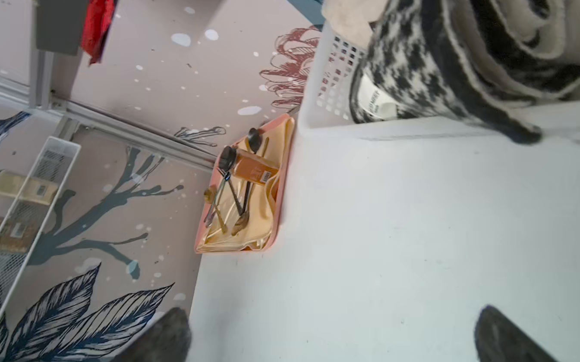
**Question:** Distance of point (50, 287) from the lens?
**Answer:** 0.657 m

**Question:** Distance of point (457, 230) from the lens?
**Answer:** 0.266 m

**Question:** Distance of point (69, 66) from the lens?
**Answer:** 0.609 m

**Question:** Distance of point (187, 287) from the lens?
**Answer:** 0.796 m

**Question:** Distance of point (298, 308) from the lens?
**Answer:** 0.413 m

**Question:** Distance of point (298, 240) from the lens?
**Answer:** 0.456 m

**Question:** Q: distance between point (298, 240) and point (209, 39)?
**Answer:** 0.360 m

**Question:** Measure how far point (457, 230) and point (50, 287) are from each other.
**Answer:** 0.756 m

